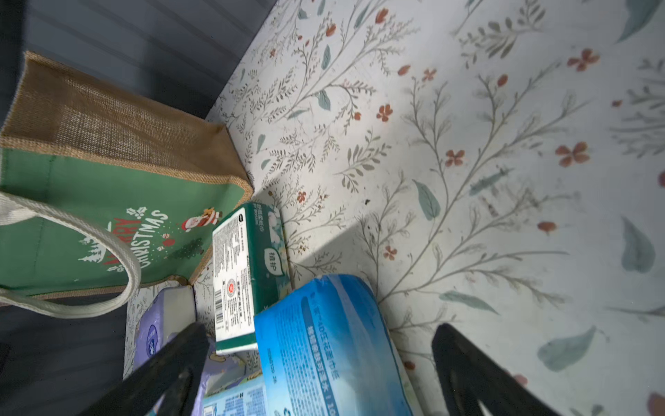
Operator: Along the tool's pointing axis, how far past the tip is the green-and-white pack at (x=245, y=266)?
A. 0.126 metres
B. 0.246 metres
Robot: A.
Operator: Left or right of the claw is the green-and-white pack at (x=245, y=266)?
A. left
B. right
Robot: A.
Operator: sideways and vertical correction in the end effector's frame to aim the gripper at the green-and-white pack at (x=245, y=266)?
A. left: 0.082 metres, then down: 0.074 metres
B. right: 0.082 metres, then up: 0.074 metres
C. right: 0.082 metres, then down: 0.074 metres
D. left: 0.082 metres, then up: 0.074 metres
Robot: A.
